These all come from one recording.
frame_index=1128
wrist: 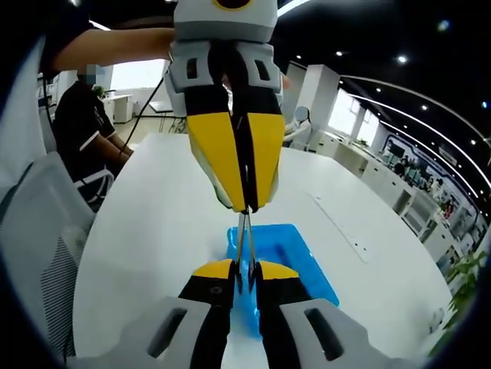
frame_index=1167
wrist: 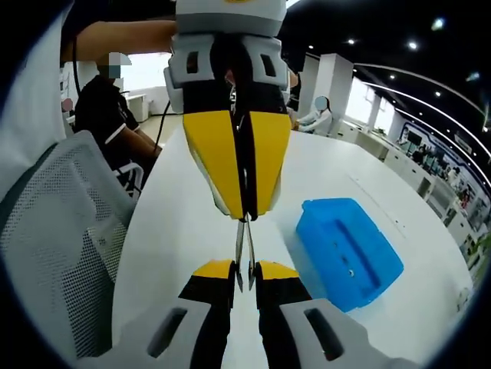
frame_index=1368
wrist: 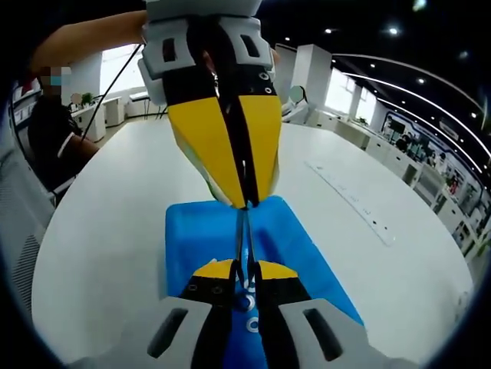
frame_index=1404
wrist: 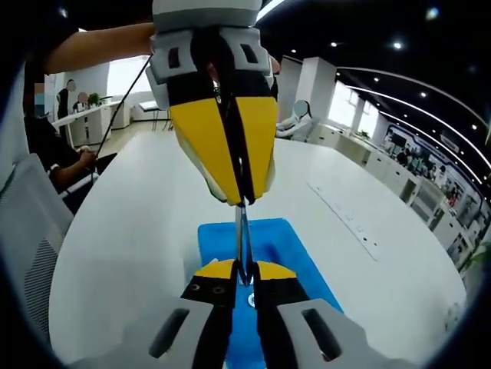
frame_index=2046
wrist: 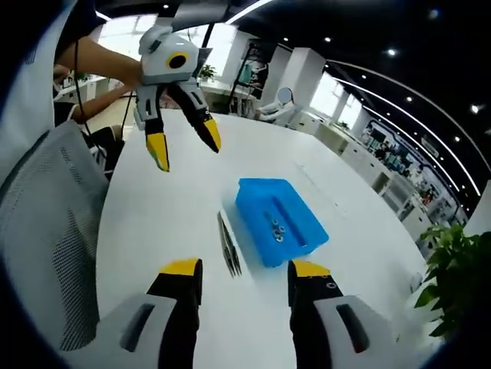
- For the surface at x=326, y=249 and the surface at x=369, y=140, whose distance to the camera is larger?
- the surface at x=369, y=140
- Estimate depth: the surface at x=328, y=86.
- 416 centimeters
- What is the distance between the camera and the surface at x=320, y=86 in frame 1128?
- 323 centimeters
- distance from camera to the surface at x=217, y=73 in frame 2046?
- 317 centimeters
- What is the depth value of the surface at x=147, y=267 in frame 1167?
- 15 centimeters
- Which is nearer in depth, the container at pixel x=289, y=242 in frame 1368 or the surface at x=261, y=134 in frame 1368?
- the surface at x=261, y=134 in frame 1368
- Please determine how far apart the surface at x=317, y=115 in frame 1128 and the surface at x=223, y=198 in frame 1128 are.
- 450 centimeters
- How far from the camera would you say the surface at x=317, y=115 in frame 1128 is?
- 368 centimeters
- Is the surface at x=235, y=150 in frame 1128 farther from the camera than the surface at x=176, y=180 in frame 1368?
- no
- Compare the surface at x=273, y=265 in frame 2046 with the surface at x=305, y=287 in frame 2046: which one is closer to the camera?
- the surface at x=305, y=287 in frame 2046
